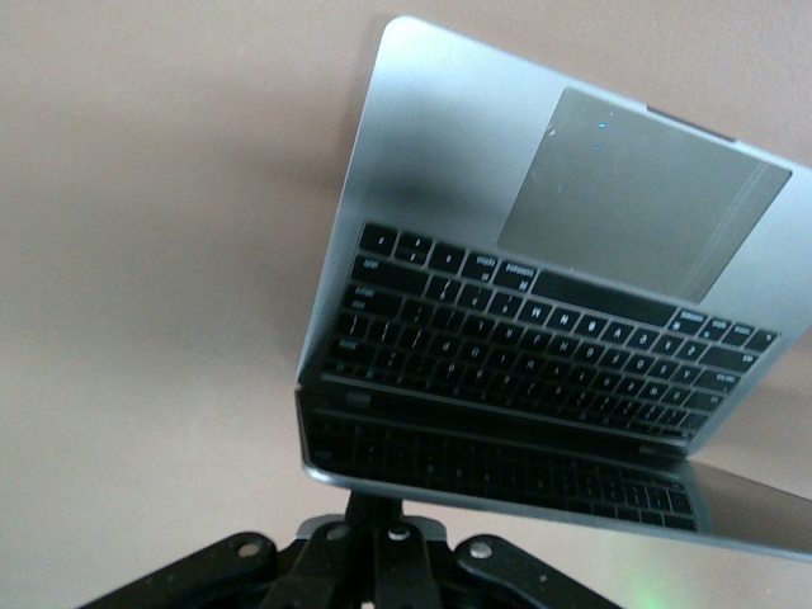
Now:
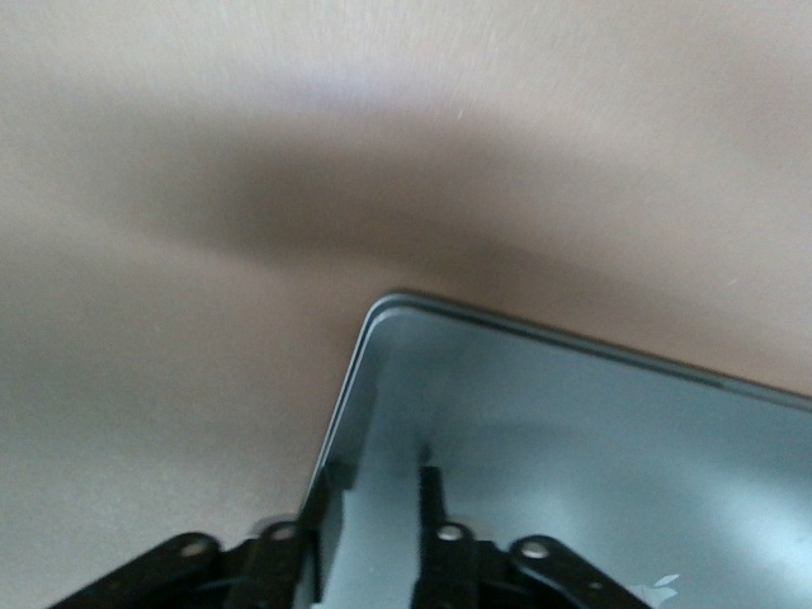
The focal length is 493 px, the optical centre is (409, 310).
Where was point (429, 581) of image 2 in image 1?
on the gripper
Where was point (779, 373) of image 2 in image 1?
[699, 108]
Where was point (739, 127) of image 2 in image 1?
out of view
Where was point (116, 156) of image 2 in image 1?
out of view
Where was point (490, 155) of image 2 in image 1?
out of view
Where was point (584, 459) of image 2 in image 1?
[545, 175]
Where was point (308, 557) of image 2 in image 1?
on the gripper
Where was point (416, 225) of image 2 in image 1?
out of view
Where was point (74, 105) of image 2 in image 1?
out of view
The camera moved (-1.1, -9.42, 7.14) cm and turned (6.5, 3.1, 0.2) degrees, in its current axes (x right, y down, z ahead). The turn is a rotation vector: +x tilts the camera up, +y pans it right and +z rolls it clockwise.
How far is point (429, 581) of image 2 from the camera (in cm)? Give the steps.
In image 1: it moves with the camera, so can't triangulate
Estimated depth ≈ 9.3 cm
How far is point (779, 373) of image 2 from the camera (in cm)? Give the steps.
In image 1: (699, 108)
Lens distortion: small
With the camera's turn undone = (699, 108) rotated by (-6.5, -3.1, -0.2) degrees = (654, 175)
Shift in y = 175 - 373 = -198 px
Pixels from centre = 175 - 310 = -135 px
Depth = (focal length × move down - pixels from centre × move ahead) / shift = (493 × (-9.42) - (-135) × 7.14) / (-198) = (-4644.06 - (-963.9)) / (-198) = -3680.16 / (-198) = 18.6 cm
